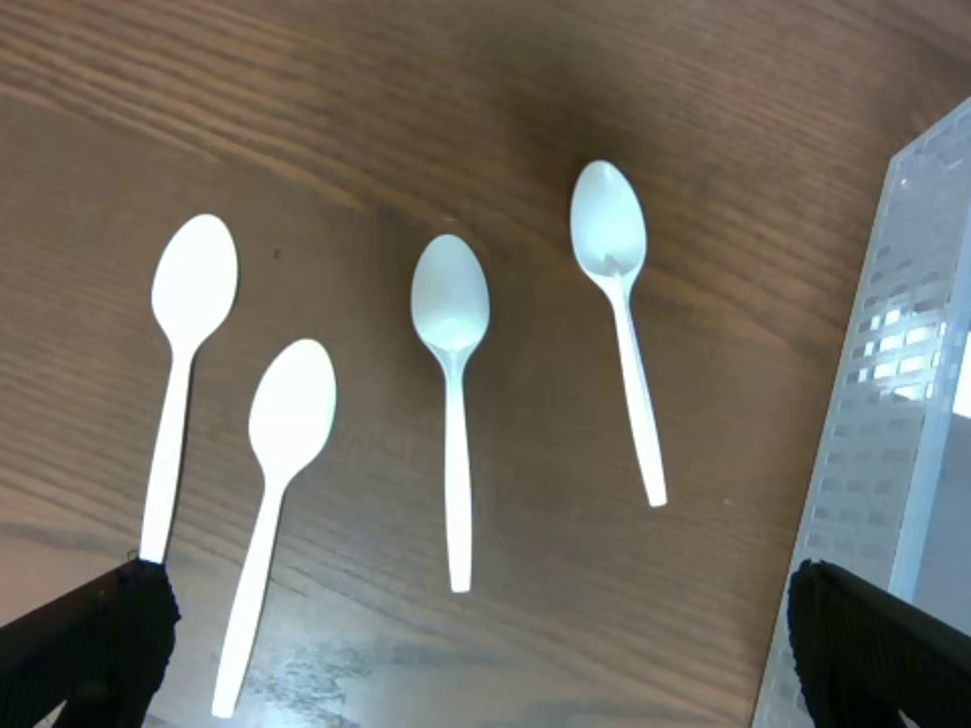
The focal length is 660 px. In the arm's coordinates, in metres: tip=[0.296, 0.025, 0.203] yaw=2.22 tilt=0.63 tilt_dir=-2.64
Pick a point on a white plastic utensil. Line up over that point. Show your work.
White plastic utensil: at (605, 219)
Going straight down, the gripper lands at: (420, 513)
Offset right in the image ~ 0.086 m
Offset up in the image ~ 0.143 m
Image right, in the arm's axes = (cos(yaw), sin(yaw)) = (cos(2.22), sin(2.22)) = (-0.605, 0.797)
Image up, in the arm's axes = (-sin(yaw), cos(yaw)) = (-0.797, -0.605)
Move = offset right * image right + offset up * image up = 0.086 * (-0.605, 0.797) + 0.143 * (-0.797, -0.605) = (-0.166, -0.018) m
New position = tip + move = (0.296, 0.025) + (-0.166, -0.018) = (0.130, 0.007) m
Length of the move = sqrt((-0.166)**2 + (-0.018)**2) = 0.167 m
Lined up before the move (within 0.02 m)? 0.167 >= 0.02, so no
